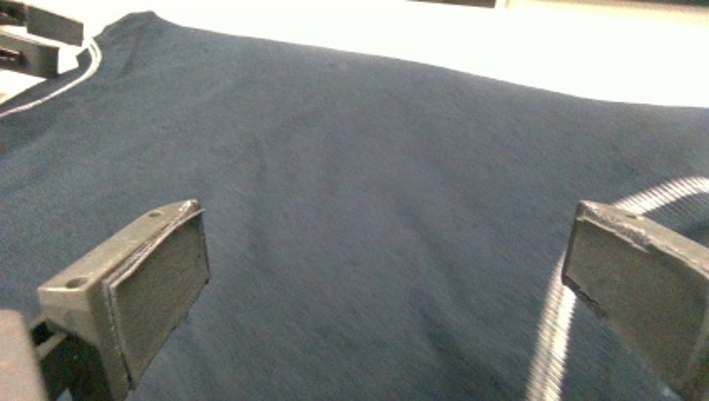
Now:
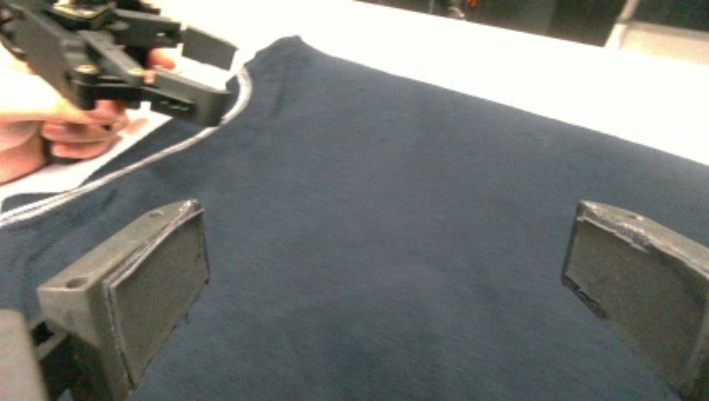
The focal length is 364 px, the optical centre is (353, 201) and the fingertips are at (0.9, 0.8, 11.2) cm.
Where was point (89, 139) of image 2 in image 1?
out of view
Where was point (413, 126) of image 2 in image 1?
[242, 71]
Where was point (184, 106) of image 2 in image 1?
[12, 56]
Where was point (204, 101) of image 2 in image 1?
[32, 53]
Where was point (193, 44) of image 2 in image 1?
[37, 21]
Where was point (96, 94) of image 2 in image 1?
out of view
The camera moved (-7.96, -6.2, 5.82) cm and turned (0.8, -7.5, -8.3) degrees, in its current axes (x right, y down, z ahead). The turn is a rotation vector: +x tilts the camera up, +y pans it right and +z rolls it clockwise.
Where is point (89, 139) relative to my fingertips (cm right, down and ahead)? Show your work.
Match in image 1: out of view, so can't triangulate
Depth ~ 24.4 cm
Right of the camera ~ -17.9 cm
Down from the camera ~ -4.2 cm
Offset = (right, down, depth) - fingertips = (-17.9, -4.2, 24.4) - (0.9, 0.8, 11.2) = (-18.8, -5.0, 13.2) cm
Would closing now pinch that exact spot? no
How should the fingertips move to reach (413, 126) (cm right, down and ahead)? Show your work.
Match in image 1: (242, 71)
Lens distortion: small
Without the rotation = (242, 71) rotated by (-0.8, 7.5, 8.3) degrees = (311, 69)
Parallax in x = 311 - 413 = -102 px
Pixels from centre = 311 - 353 = -42 px
Depth = (focal length * move right - pixels from centre * move ahead) / parallax = (364 * (-7.96) - (-42) * 5.82) / (-102) = (-2897.44 - (-244.44)) / (-102) = -2653 / (-102) = 26.0 cm
Right of the camera = (x - centre x) * depth / focal length = (413 - 353) * 26.0 / 364 = 4.3 cm
Down from the camera = (y - centre y) * depth / focal length = (126 - 201) * 26.0 / 364 = -5.4 cm
Offset = (right, down, depth) - fingertips = (4.3, -5.4, 26.0) - (0.9, 0.8, 11.2) = (3.4, -6.2, 14.8) cm
Would closing now pinch that exact spot? no
